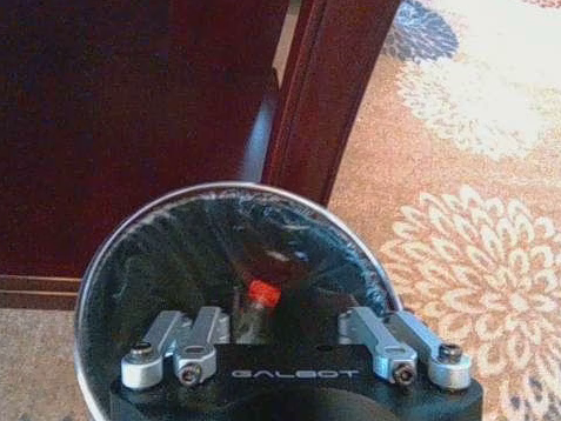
The z-distance from the camera to the bin at (169, 254) is 384 millimeters.
Between the spot at pixel (288, 179) and the spot at pixel (201, 61), the nearer to the camera turns out to be the spot at pixel (288, 179).
The camera is separated from the spot at pixel (251, 246) by 422 millimeters.
